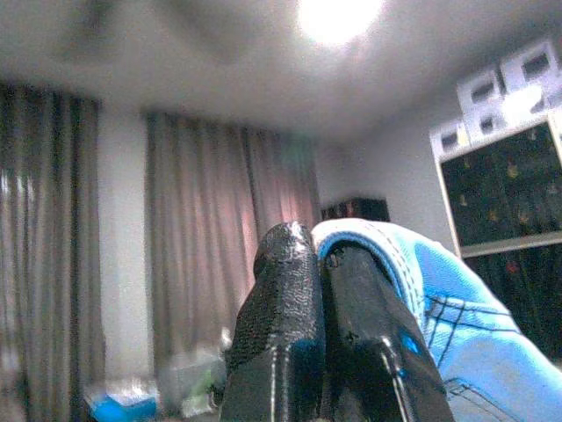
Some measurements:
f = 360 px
Question: Length of the straight line joining the spot at pixel (x=354, y=310) and the light blue garment located at (x=439, y=299) (cm)? Format: JSON
Answer: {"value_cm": 6.1}

Question: am i right that the spot at pixel (x=341, y=281) is further from camera than the spot at pixel (x=509, y=402)
Format: JSON
Answer: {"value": false}

Question: What depth does the camera see the light blue garment located at (x=439, y=299) at (cm)? Format: JSON
Answer: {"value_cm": 11.2}

Question: Distance to the spot at pixel (x=475, y=367) exceeds distance to the spot at pixel (x=354, y=310) by how much (cm)? Format: JSON
Answer: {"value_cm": 3.9}

Question: For the spot at pixel (x=540, y=364) and the spot at pixel (x=349, y=294), which is farther from the camera? Format: JSON
Answer: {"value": "spot at pixel (x=540, y=364)"}

